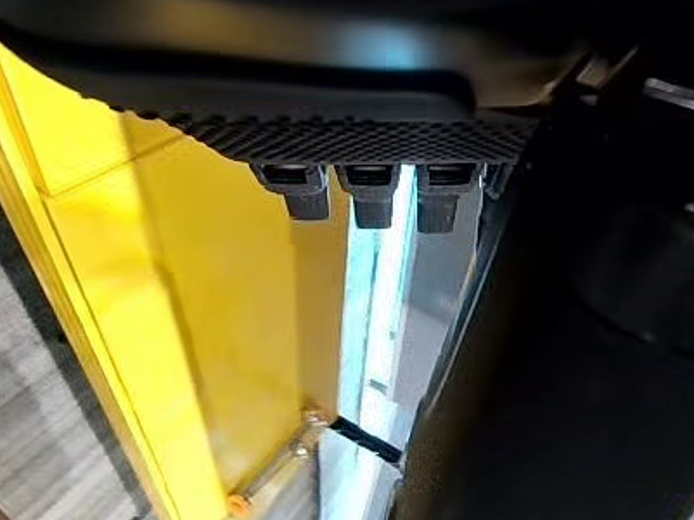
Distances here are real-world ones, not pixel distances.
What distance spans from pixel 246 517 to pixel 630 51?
117.6 cm

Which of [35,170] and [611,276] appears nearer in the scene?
[611,276]

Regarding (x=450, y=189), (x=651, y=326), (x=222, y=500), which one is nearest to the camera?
(x=651, y=326)

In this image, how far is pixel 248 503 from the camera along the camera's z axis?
1.035m

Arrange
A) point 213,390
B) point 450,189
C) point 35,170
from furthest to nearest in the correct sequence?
point 213,390
point 35,170
point 450,189

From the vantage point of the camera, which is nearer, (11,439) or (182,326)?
(182,326)

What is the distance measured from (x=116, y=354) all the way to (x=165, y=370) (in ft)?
0.280

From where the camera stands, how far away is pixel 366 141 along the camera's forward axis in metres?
0.080

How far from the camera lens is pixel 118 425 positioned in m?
0.721

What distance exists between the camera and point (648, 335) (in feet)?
0.156

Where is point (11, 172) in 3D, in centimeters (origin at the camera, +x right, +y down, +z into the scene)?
(-26.1, -6.8, 44.8)

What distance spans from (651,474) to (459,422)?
22 millimetres

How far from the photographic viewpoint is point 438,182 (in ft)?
0.471

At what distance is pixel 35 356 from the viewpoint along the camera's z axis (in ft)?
2.689

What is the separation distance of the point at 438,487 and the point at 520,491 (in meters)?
0.012

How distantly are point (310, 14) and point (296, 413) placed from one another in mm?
1076

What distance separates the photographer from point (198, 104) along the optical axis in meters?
0.069

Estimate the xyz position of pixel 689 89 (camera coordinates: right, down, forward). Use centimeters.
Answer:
(3.2, -1.6, 4.6)

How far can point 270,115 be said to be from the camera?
0.070 m

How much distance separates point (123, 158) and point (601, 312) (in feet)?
1.722

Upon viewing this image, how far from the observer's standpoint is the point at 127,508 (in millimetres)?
1138

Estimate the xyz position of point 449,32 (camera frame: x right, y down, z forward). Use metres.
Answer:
(0.011, -0.024, 0.054)

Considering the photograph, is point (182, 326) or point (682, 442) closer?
point (682, 442)
